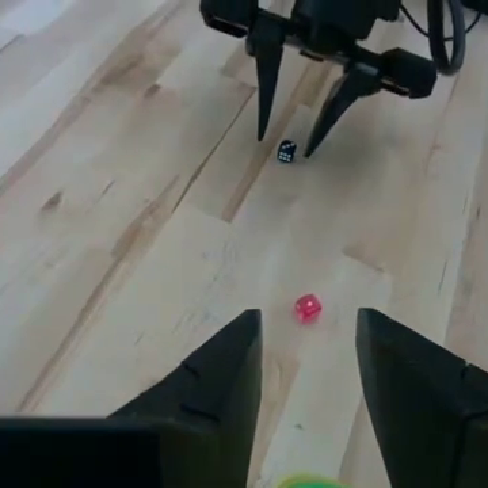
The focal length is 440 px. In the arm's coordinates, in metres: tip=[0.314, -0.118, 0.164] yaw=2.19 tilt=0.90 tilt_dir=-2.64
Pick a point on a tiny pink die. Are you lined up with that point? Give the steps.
Tiny pink die: at (307, 311)
Spot straight below the gripper: (247, 433)
Gap right in the picture ≈ 0.037 m
Gap up in the picture ≈ 0.077 m
Picture right, in the arm's axes = (cos(yaw), sin(yaw)) = (cos(2.19), sin(2.19)) = (-0.580, 0.814)
Picture up, in the arm's axes = (-sin(yaw), cos(yaw)) = (-0.814, -0.580)
Move = gap right × picture right + gap up × picture up = 0.037 × (-0.580, 0.814) + 0.077 × (-0.814, -0.580) = (-0.084, -0.015) m
Target = tip + move = (0.314, -0.118) + (-0.084, -0.015) = (0.230, -0.133) m
Distance to move = √((-0.084)² + (-0.015)²) = 0.085 m
Lined up (within 0.02 m)? 0.085 ≥ 0.02, so no
